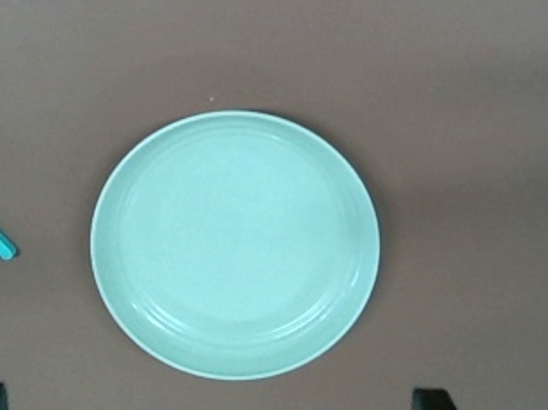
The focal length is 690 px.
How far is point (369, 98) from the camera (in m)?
0.47
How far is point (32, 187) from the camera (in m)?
0.48
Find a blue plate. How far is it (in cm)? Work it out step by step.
Pixel: (234, 229)
Opposite edges: (91, 245), (378, 245)
Apparent size = 378 − 91 = 287 px
True size ≈ 19.7 cm
Distance from the camera = focal length × true size / apparent size = 690 × 19.7 / 287 = 47.4 cm
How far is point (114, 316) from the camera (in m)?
0.48
